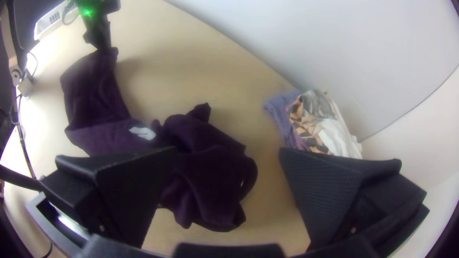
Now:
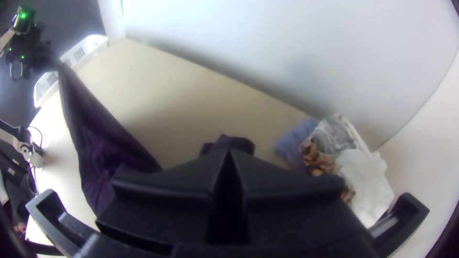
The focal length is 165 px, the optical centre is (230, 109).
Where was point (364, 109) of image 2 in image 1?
[347, 103]
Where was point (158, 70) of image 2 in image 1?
[168, 20]
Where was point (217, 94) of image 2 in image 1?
[219, 50]
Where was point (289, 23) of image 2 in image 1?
[296, 9]
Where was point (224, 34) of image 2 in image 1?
[234, 5]
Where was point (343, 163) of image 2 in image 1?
[324, 126]
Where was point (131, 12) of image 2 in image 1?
out of view
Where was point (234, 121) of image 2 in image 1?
[230, 74]
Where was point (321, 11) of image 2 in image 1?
[327, 6]
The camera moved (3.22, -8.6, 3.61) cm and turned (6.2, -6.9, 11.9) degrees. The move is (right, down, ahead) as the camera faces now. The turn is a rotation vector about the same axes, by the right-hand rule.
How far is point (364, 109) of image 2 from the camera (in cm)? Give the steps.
In image 1: (347, 103)
Lens distortion: too large to triangulate
Depth ≈ 52.5 cm
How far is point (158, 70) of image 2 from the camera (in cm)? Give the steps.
In image 1: (168, 20)
Lens distortion: too large to triangulate
Depth ≈ 54.0 cm
